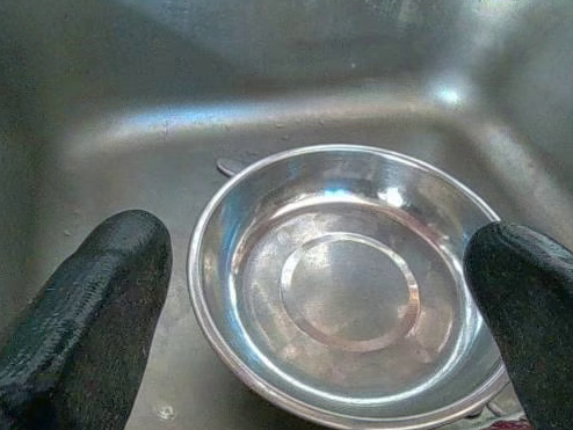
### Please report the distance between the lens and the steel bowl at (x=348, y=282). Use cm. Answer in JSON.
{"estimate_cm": 25.6}

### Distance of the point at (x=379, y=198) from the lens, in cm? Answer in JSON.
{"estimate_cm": 28.6}

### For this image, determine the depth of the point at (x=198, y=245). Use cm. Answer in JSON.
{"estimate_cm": 23.3}

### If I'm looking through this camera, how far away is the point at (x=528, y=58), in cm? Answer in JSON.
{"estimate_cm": 37.7}

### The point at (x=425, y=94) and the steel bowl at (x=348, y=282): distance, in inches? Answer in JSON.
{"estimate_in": 9.9}

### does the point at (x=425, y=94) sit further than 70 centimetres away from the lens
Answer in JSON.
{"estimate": false}

